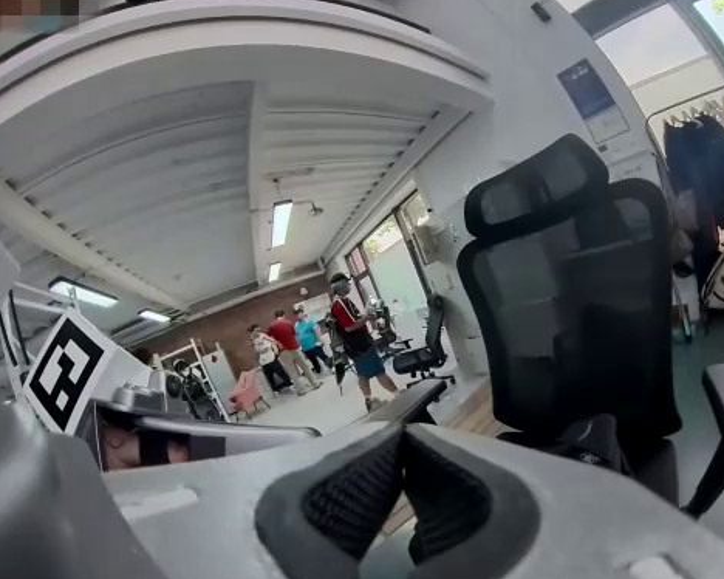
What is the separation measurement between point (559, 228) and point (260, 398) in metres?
5.400

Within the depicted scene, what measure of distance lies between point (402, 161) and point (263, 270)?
132.61 inches

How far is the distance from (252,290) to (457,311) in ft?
14.743

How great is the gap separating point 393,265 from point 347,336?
91.95 inches

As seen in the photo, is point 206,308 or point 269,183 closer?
point 269,183

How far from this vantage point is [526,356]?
0.491 meters

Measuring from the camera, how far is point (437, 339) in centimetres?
243.7

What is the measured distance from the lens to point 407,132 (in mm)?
2463

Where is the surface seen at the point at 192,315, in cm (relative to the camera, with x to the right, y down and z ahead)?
(-386.8, 51.3, 488.9)

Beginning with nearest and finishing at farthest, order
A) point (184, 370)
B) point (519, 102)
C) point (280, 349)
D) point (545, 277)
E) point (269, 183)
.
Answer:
point (545, 277) → point (519, 102) → point (269, 183) → point (184, 370) → point (280, 349)

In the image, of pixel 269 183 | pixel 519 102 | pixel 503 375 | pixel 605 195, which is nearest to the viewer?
pixel 605 195

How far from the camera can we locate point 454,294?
2.394 meters

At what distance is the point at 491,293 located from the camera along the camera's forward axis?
58.3cm

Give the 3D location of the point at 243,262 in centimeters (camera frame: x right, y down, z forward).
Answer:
(-232.5, -54.5, 449.4)

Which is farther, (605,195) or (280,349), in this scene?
(280,349)

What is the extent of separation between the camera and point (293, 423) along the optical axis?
3.160 m

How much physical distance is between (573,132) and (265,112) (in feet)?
7.622

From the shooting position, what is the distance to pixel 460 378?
8.208 feet

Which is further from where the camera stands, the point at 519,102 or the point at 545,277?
the point at 519,102

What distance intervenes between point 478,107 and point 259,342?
211.49 inches

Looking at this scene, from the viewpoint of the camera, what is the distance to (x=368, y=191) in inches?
146.39

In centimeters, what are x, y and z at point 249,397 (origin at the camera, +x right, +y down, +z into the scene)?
(-230.5, 209.6, 431.8)

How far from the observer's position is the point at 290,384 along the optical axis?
505.4cm
